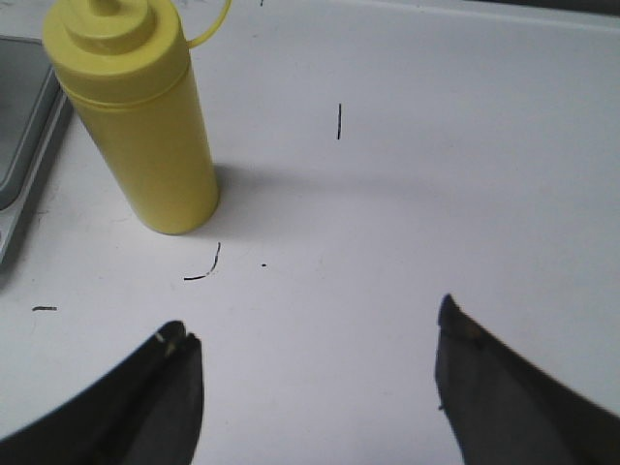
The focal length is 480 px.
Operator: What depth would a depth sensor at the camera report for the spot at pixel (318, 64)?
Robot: 17 inches
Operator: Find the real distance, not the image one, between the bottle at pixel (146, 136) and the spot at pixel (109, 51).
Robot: 2 inches
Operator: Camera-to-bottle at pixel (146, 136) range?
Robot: 10 inches
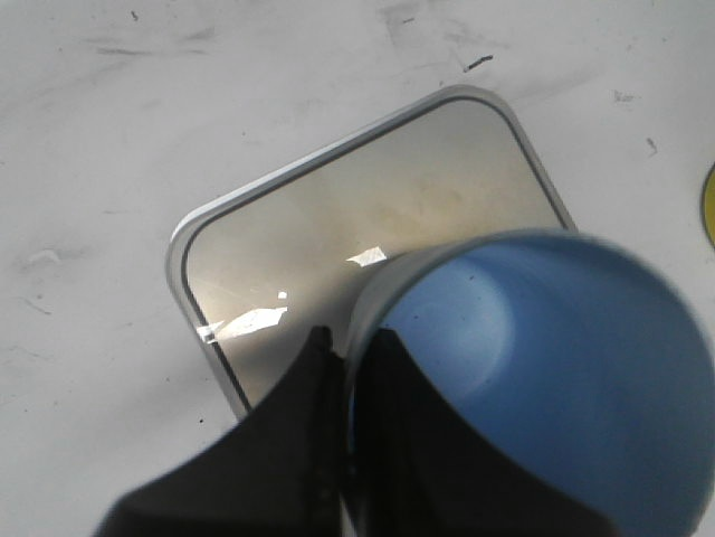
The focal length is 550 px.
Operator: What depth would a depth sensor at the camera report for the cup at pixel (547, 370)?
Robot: 7 inches
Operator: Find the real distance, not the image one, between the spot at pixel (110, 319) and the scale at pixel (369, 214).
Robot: 5 inches
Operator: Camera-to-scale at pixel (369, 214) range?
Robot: 8 inches
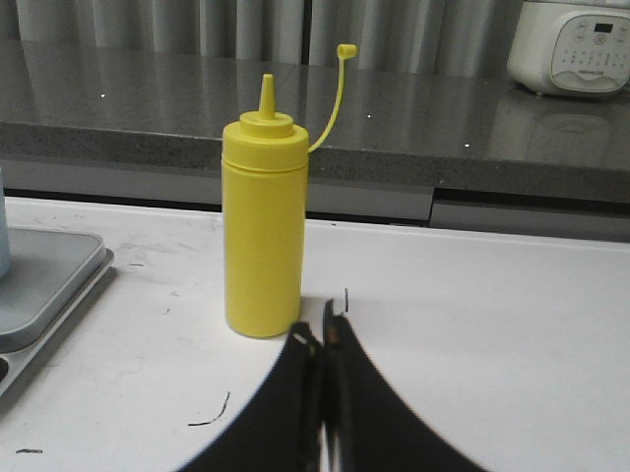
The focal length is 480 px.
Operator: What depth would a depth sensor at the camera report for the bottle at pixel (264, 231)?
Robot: 14 inches
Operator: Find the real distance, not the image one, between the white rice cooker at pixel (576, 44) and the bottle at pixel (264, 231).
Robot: 31 inches
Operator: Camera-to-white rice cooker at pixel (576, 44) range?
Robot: 34 inches
